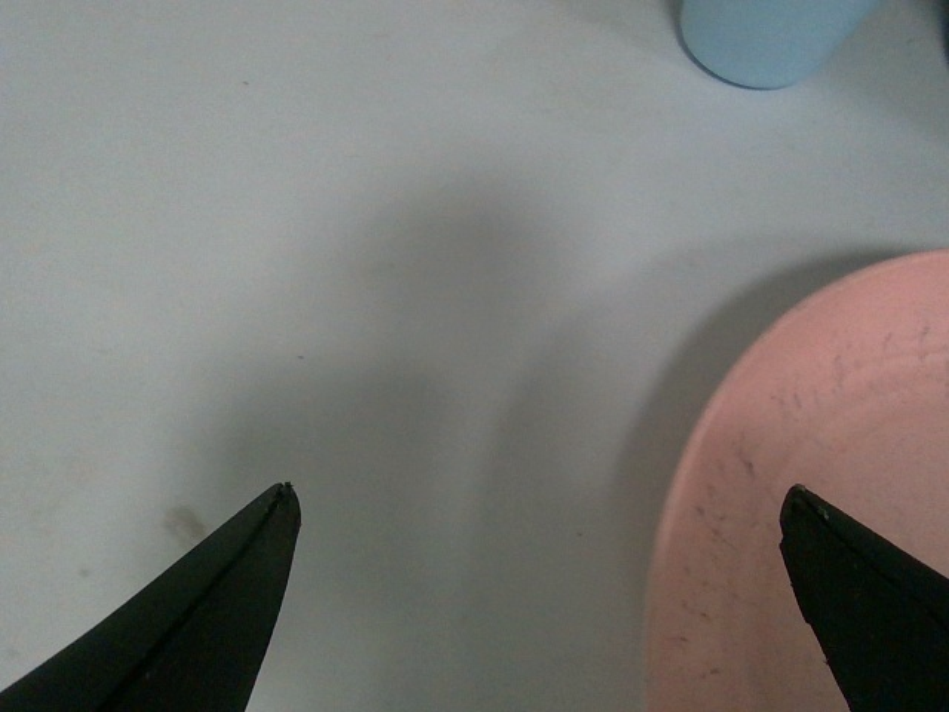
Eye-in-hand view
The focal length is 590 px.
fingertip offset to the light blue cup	right: 8.8 centimeters, up: 6.4 centimeters and forward: 15.5 centimeters
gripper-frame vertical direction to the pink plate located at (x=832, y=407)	down
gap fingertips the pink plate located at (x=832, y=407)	12.0 centimeters
